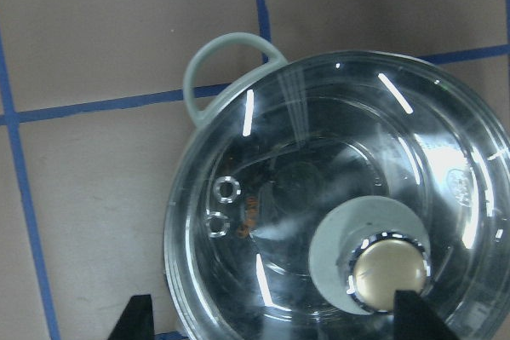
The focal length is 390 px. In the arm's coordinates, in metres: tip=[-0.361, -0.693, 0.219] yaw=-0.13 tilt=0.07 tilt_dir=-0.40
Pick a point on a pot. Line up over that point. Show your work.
Pot: pixel (297, 233)
Where the gripper would land: (240, 204)
Error right in the image ≈ 0.051 m
Error up in the image ≈ -0.031 m
Image right, in the arm's axes = (cos(yaw), sin(yaw)) = (cos(-0.13), sin(-0.13)) = (0.992, -0.130)
Image up, in the arm's axes = (-sin(yaw), cos(yaw)) = (0.130, 0.992)
Move = error right * image right + error up * image up = 0.051 * (0.992, -0.130) + (-0.031) * (0.130, 0.992) = (0.047, -0.037) m
New position = tip + move = (-0.361, -0.693) + (0.047, -0.037) = (-0.314, -0.730) m
Length of the move = sqrt(0.047^2 + (-0.037)^2) = 0.060 m
Lined up already (within 0.02 m)? 0.060 >= 0.02, so no
